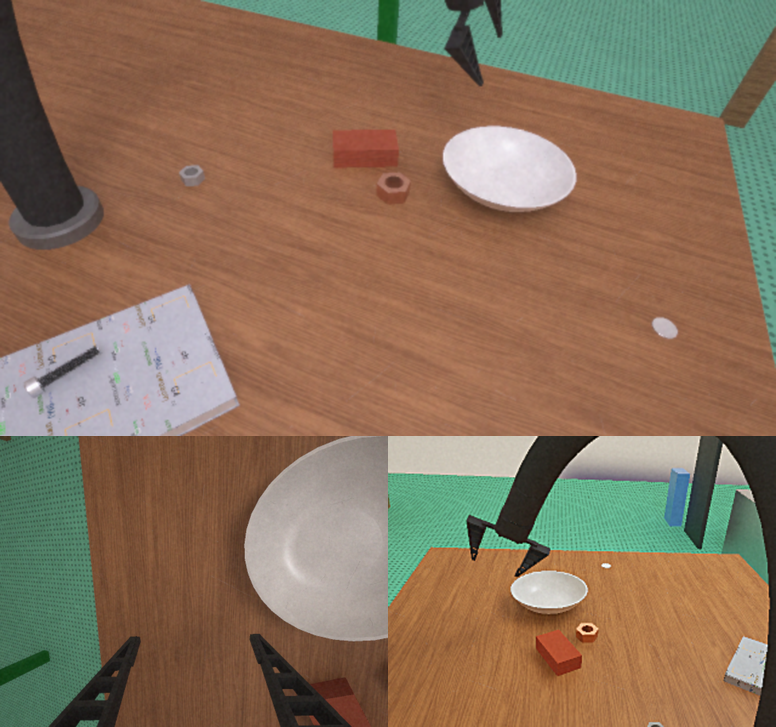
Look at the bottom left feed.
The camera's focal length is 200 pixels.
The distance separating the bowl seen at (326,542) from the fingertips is 7 in.
